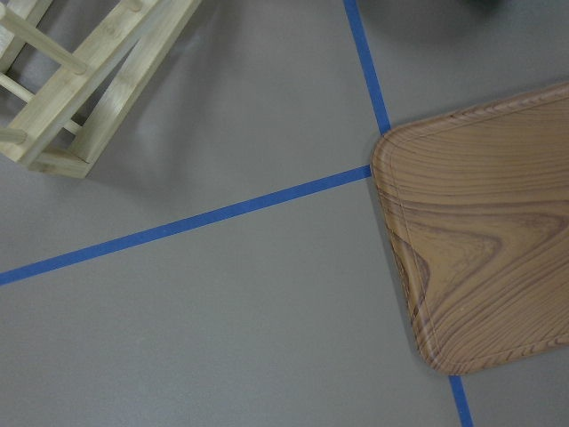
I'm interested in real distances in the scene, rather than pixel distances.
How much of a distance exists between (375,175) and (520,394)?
0.756ft

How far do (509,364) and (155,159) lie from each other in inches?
13.87

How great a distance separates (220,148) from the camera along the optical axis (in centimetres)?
34.9

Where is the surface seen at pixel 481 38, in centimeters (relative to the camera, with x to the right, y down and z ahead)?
(16.6, -15.0, 34.8)

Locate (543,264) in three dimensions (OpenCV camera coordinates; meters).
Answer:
(0.216, 0.041, 0.345)

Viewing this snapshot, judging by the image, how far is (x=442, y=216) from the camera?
0.34 meters

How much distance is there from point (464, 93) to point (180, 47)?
24.2 cm

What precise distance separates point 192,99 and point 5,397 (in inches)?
11.90

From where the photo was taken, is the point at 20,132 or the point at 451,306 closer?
the point at 20,132

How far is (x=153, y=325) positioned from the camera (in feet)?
1.16

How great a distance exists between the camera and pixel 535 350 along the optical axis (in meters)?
0.35

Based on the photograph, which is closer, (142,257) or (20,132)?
(20,132)

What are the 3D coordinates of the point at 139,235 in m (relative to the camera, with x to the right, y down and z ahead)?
(-0.124, 0.016, 0.351)

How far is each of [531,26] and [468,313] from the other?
0.815 feet

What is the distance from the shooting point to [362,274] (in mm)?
354

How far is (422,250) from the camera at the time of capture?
0.34 meters

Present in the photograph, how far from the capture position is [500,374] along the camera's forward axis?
1.177 feet

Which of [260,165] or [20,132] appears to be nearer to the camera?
[20,132]

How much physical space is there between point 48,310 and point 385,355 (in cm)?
29.1

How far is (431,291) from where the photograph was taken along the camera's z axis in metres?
0.34

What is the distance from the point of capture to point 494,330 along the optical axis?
1.137ft
